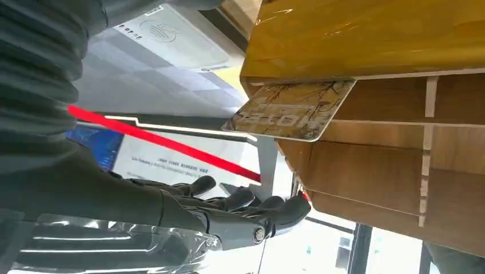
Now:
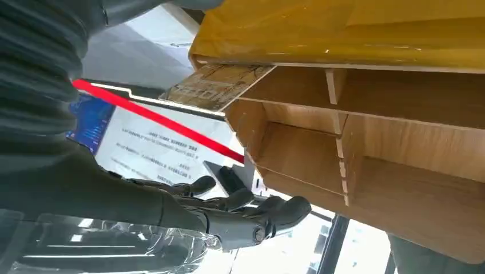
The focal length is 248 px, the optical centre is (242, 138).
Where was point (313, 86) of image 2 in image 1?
[393, 98]
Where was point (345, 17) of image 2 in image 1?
[450, 15]
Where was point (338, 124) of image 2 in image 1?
[431, 138]
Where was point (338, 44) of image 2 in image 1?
[446, 47]
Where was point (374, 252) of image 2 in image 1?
[403, 262]
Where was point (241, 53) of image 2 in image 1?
[309, 70]
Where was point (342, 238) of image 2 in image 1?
[367, 250]
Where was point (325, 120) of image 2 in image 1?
[383, 133]
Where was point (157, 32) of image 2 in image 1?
[189, 58]
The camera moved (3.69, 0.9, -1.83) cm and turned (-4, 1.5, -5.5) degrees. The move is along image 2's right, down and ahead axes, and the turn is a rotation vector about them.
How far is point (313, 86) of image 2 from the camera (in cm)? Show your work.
In image 1: (393, 98)
Lens distortion: small
Corrected for the turn = (393, 98) rotated by (4, -1.5, 5.5) degrees = (390, 95)
Disparity in x = 390 − 313 = 77 px
Pixels from centre = 390 − 242 = 148 px
Depth = (focal length × move right − pixels from centre × move ahead) / disparity = (248 × 3.69 − 148 × (-1.83)) / 77 = (915.12 − (-270.84)) / 77 = 1185.96 / 77 = 15.4 cm
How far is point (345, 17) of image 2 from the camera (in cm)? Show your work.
In image 1: (450, 15)
Lens distortion: small
Corrected for the turn = (450, 15) rotated by (4, -1.5, 5.5) degrees = (458, 17)
Disparity in x = 458 − 345 = 113 px
Pixels from centre = 458 − 242 = 216 px
Depth = (focal length × move right − pixels from centre × move ahead) / disparity = (248 × 3.69 − 216 × (-1.83)) / 113 = (915.12 − (-395.28)) / 113 = 1310.4 / 113 = 11.6 cm
